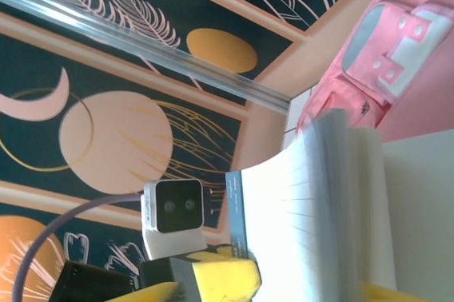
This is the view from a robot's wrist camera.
gripper left or right of the bag located at [421, 69]? Answer: left
moving the gripper 0.2 m forward: do the fingertips end up past the bag located at [421, 69]? Answer: Nope
